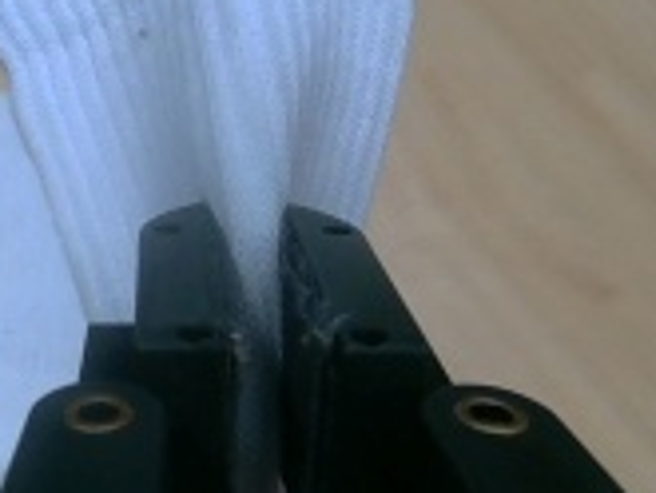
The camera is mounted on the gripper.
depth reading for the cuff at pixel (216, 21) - 0.118 meters
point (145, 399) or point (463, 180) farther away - Point (463, 180)
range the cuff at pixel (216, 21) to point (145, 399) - 0.064 meters
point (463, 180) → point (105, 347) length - 0.242 meters
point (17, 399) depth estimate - 0.228 meters
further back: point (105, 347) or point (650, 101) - Point (650, 101)
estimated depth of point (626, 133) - 0.340 meters
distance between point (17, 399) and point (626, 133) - 0.237 meters
